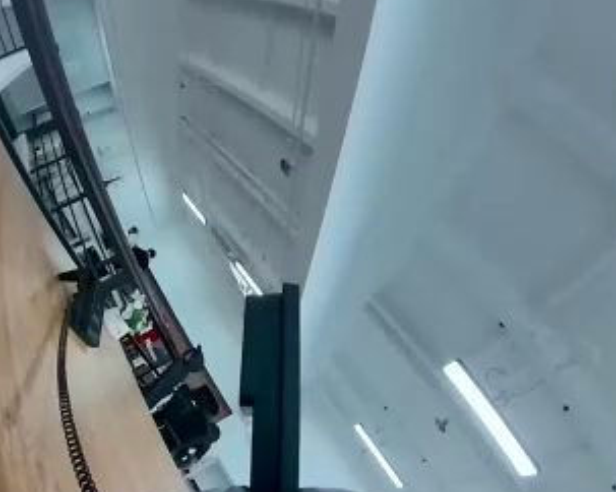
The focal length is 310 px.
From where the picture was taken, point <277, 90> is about 164 inches away.
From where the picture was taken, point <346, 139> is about 66 inches away.
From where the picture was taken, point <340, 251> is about 100 inches away.
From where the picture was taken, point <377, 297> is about 158 inches away.
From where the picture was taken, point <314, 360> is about 179 inches away.
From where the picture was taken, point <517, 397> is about 107 inches away.
